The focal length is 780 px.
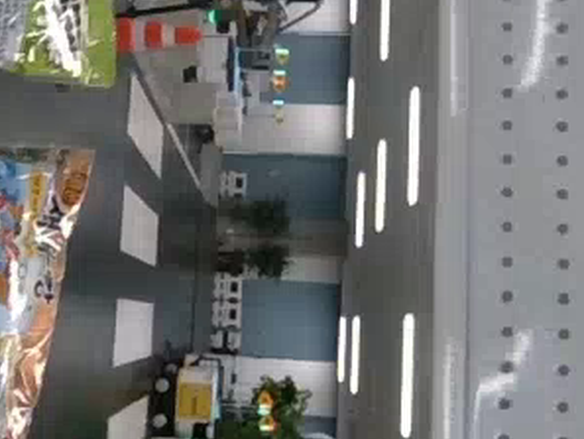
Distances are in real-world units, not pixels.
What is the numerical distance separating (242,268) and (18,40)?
753.0 centimetres

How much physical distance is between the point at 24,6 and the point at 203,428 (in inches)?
263.37

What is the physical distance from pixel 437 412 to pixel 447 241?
0.259 ft

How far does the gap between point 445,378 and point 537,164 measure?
0.361 ft

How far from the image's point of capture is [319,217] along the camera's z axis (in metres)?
7.973

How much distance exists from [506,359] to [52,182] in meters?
0.222

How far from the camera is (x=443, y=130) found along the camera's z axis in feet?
1.260

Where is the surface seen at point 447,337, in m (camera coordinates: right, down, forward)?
(0.070, 0.054, 0.369)

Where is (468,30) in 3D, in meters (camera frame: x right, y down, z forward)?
(0.084, -0.091, 0.391)

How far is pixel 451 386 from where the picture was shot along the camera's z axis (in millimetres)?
367

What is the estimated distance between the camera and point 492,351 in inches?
14.56

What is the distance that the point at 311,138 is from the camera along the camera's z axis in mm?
8017

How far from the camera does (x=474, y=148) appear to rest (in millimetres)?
384

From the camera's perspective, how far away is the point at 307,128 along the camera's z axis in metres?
8.028

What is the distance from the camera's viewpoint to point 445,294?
0.372 metres

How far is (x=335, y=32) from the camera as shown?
807.0 centimetres

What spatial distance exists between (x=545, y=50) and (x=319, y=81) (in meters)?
7.761

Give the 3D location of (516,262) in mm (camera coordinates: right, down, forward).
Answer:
(102, 20, 377)
